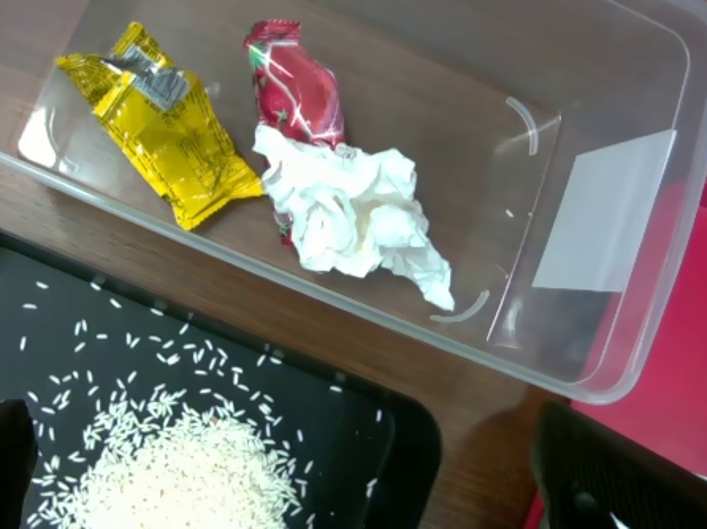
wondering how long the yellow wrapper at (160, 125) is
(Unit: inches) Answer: 3.6 inches
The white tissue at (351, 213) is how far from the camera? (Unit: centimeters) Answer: 24.5 centimeters
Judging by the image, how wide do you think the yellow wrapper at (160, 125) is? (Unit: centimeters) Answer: 5.3 centimeters
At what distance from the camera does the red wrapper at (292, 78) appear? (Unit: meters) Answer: 0.259 meters
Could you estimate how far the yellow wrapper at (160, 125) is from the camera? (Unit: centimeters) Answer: 24.3 centimeters
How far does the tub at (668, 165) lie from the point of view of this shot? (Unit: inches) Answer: 8.9 inches
